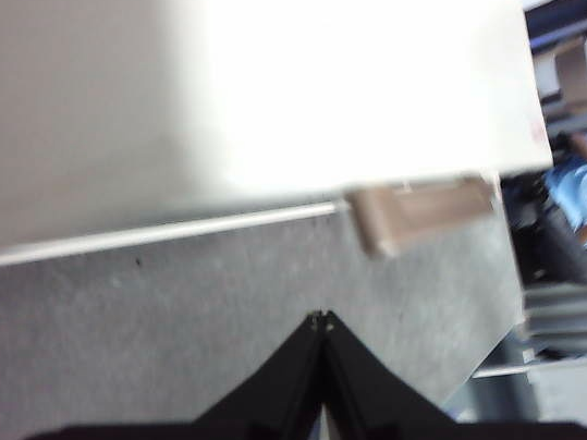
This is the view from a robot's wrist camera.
range to the spot at (302, 270):
17.3 in
range to the spot at (93, 264):
11.6 in
range to the spot at (277, 142):
4.7 in
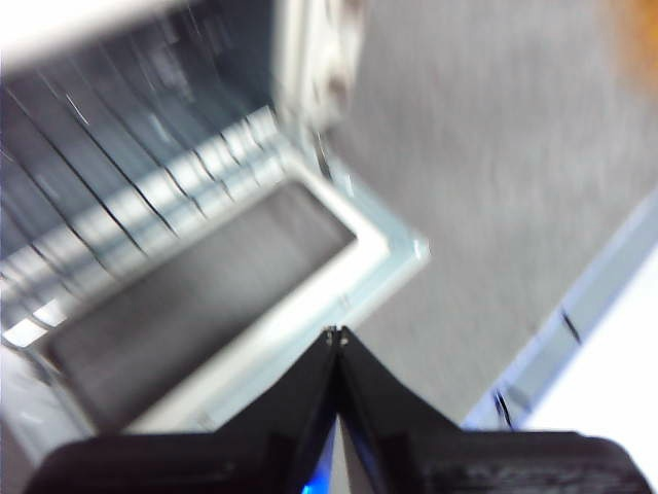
range to the spot at (487, 354):
15.0 in
range to the spot at (439, 351):
14.8 in
range to the spot at (470, 242):
17.0 in
